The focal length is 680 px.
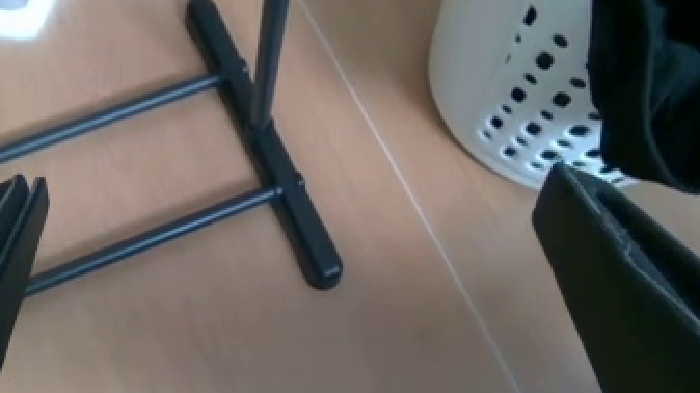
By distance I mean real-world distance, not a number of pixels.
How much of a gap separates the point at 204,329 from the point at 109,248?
138 millimetres

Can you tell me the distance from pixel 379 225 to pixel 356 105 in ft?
0.525

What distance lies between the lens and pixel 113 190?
2.496 ft

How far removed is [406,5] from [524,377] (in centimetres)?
49.4

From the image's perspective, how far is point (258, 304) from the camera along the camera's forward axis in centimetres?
74.3

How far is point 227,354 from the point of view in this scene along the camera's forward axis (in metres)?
0.715

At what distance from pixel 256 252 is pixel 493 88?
304mm

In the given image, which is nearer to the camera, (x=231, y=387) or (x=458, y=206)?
(x=231, y=387)

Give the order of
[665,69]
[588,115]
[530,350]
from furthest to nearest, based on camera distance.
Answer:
[530,350] > [588,115] > [665,69]

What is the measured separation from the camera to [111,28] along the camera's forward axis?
844 millimetres

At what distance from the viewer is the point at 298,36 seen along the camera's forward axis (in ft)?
2.909

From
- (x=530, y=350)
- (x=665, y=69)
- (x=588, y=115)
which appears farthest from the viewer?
(x=530, y=350)

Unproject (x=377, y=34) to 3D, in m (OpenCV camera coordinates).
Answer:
(0.031, -0.210, 0.911)

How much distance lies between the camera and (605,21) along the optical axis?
533 millimetres

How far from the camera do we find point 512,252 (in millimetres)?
826

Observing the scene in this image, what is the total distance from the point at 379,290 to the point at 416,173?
15.4cm

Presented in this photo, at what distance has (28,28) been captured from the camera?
82.0 centimetres

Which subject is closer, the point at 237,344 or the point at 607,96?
the point at 607,96

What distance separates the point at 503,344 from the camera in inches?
30.75

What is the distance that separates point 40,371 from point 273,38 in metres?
0.416

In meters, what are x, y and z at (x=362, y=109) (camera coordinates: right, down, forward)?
(0.012, -0.108, 0.863)

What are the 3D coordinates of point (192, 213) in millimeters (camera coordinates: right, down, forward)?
(-181, 19, 764)

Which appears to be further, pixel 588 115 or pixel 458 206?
pixel 458 206
